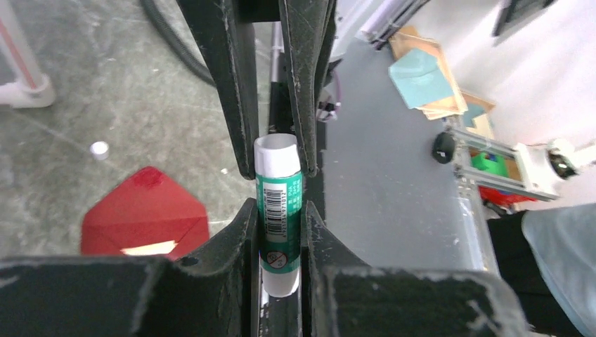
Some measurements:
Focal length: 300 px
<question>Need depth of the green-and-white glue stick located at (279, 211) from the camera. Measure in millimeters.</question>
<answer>123mm</answer>
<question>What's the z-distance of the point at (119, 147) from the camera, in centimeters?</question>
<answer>45.8cm</answer>
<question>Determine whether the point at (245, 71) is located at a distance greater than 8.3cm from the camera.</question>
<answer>Yes</answer>
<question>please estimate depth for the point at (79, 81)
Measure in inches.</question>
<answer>18.5in</answer>
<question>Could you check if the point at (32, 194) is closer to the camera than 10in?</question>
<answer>No</answer>
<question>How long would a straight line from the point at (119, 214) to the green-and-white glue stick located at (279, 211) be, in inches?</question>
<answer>15.2in</answer>
